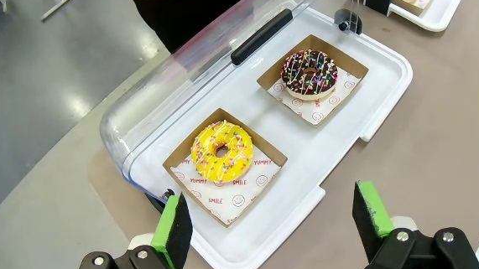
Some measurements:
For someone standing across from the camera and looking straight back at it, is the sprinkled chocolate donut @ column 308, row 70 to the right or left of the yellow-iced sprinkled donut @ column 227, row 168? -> left
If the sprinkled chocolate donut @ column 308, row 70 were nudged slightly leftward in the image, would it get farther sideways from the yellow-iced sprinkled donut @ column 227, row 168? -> no
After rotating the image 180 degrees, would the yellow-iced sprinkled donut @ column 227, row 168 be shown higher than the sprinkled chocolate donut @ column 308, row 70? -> yes
